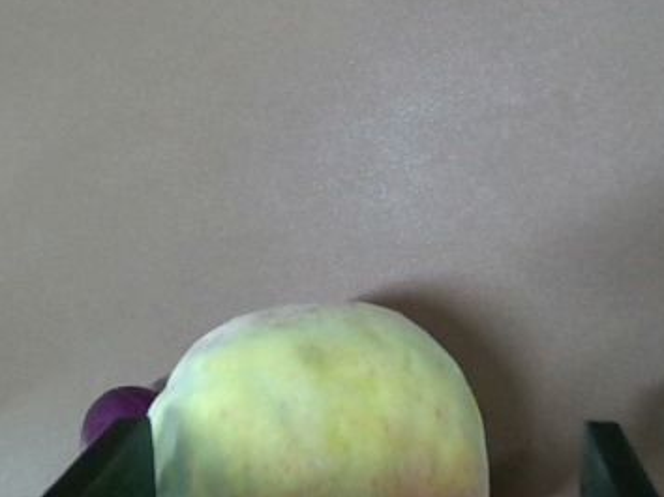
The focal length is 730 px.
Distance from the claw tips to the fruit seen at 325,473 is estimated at 2 centimetres.
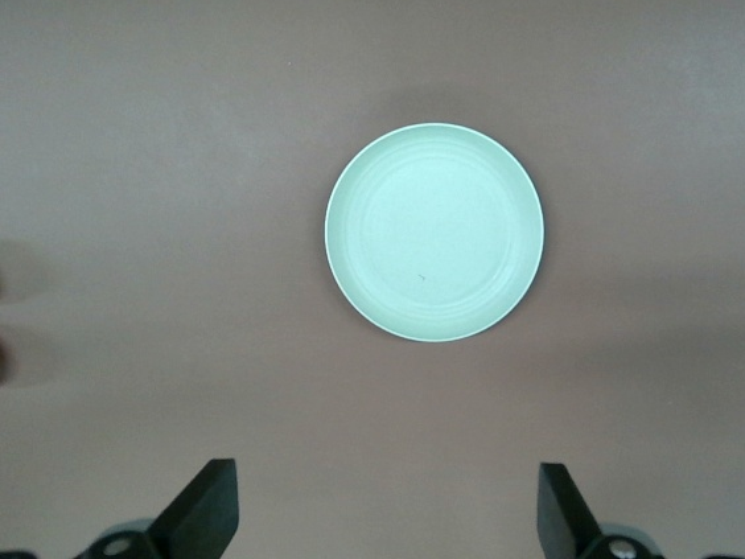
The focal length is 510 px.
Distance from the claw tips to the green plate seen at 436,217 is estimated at 40 centimetres.
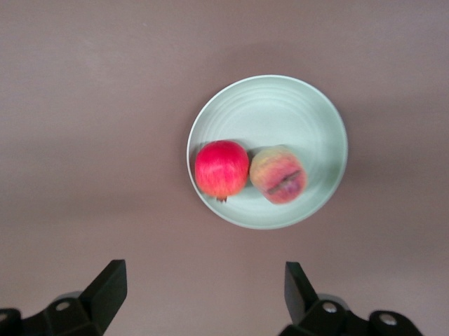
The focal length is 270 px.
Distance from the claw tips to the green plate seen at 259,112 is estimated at 27 centimetres.
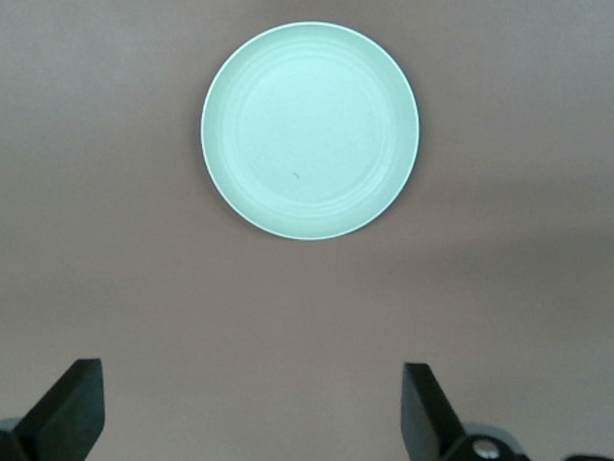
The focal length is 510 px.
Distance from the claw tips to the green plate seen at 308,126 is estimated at 40 centimetres.
